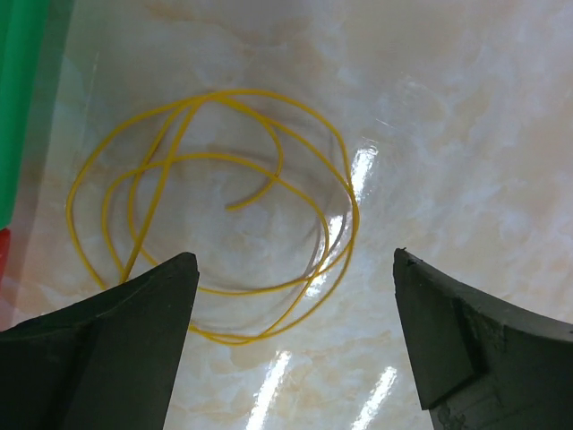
gripper to the green tray @ (22, 17): go left or go right?

left

How far is the green tray @ (22, 17) beyond where the jaws currently end, along the gripper axis, in inches?

~1.0in

